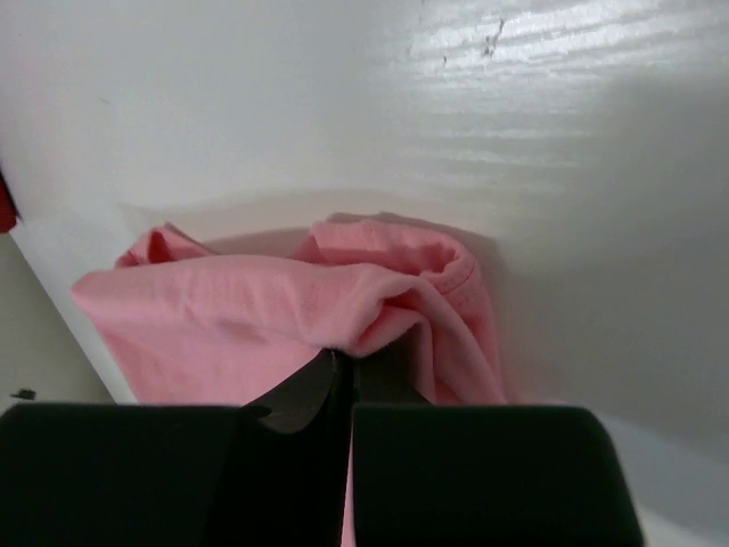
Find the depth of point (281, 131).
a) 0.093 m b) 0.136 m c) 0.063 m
b
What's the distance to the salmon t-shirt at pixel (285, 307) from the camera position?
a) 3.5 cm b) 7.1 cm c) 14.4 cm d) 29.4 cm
c
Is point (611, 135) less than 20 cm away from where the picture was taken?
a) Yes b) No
a
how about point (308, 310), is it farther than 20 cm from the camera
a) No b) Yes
a
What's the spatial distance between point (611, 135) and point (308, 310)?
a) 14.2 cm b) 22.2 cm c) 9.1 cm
c
